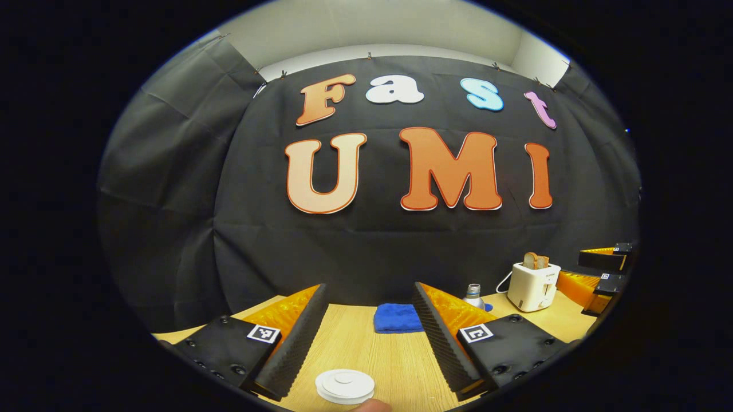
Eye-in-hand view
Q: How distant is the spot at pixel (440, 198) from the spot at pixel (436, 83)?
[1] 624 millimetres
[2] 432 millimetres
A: 1
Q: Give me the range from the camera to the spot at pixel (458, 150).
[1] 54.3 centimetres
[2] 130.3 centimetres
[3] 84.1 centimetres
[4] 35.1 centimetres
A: 1
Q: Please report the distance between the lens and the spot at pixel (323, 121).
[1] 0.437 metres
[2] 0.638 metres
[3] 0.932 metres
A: 2
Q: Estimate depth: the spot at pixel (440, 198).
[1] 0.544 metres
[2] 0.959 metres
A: 1
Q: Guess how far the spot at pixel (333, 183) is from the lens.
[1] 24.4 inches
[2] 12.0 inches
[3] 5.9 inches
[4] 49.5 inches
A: 1
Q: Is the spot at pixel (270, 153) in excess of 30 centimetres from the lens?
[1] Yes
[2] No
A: 1
